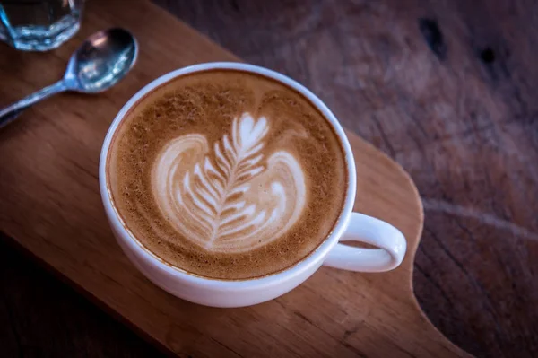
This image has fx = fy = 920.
Prompt: How far away from the viewer does the spoon bowl near column 101, row 61 sit in cm? Round it. Write numbers in words.
Response: Forty-two centimetres.

Prompt: How far away from the viewer does the coffee near column 227, row 174 sit in cm? Round it. Write numbers in words.
Response: Thirty-seven centimetres.

Prompt: How far away from the viewer does the cup rim near column 229, row 283 sit in cm? Round it. Write numbers in words.
Response: Thirty-four centimetres.

Prompt: How far away from the viewer does the white ceramic cup near column 287, row 275 sit in cm? Round it. Write numbers in words.
Response: Thirty-four centimetres.

Prompt: How far away from the viewer does the spot at column 499, row 205 sit in cm? Round it. Write numbers in words.
Response: Forty-six centimetres.

Prompt: How far away from the viewer does the spot at column 298, row 225 sit in cm? Round it. Write numbers in words.
Response: Thirty-six centimetres.

